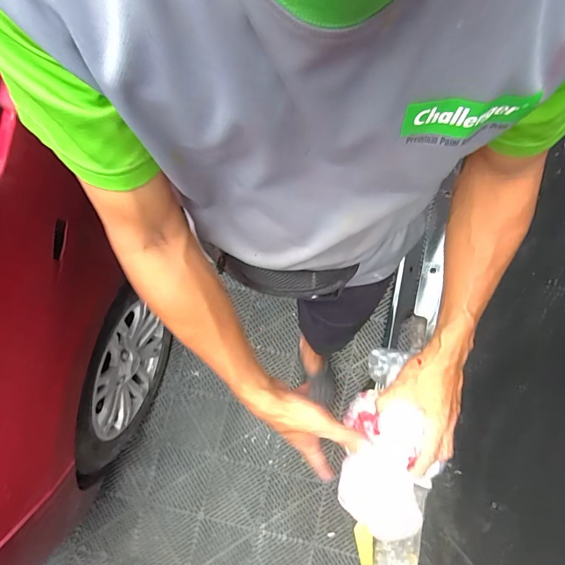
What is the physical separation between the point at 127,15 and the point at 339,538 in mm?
1491

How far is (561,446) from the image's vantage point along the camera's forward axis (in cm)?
75.3

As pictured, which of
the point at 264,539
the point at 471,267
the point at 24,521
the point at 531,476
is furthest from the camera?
the point at 264,539

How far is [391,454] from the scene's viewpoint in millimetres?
486

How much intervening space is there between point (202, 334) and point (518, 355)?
2.763 ft

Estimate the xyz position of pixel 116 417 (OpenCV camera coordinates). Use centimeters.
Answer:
(-46.2, 37.7, 109.2)

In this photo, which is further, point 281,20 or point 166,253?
point 166,253

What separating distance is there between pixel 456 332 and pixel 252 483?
111.6 cm

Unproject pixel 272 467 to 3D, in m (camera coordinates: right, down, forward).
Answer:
(-0.033, 0.633, 1.342)

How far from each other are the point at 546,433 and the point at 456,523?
423 mm

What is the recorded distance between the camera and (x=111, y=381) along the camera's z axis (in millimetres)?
1022

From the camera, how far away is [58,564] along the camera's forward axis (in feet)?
4.177

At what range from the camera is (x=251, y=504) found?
4.353 feet

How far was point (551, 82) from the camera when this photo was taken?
9.62 inches

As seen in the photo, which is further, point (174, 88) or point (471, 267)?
point (471, 267)

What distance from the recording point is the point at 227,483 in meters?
1.333

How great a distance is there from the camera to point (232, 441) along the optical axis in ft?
4.465

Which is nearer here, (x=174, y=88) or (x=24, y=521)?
(x=174, y=88)

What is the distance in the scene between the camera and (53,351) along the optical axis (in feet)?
2.295

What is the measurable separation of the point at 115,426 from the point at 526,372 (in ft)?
3.498

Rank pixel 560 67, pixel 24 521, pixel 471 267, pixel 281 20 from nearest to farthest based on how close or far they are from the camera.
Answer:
pixel 281 20
pixel 560 67
pixel 471 267
pixel 24 521

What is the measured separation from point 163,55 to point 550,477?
0.951 metres

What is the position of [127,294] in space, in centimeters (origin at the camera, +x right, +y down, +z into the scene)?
(-38.1, 2.9, 96.2)
